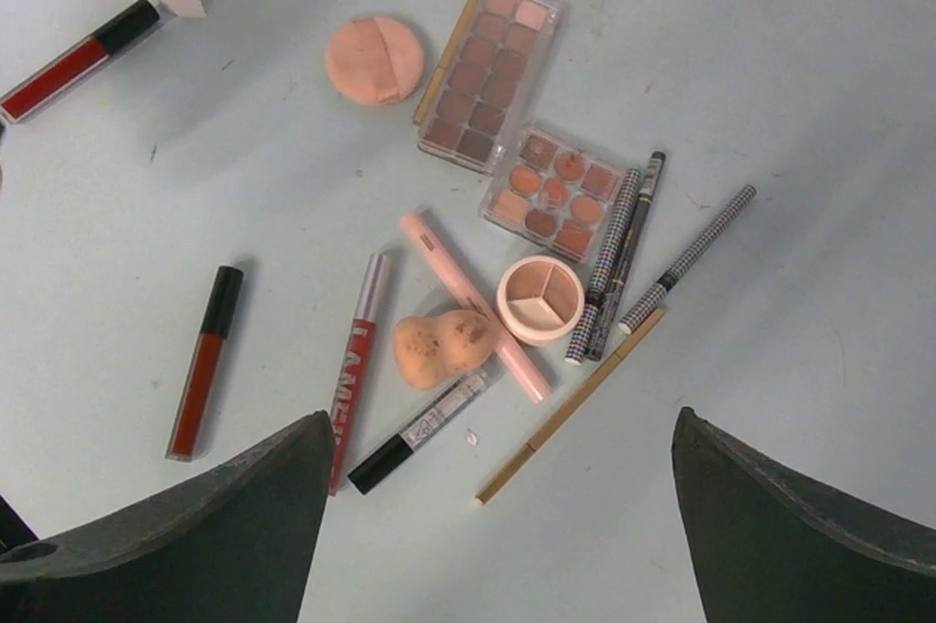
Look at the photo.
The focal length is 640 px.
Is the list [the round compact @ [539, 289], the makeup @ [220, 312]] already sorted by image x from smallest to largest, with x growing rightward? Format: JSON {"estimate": "no"}
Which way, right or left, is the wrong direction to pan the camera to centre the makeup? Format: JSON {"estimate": "right"}
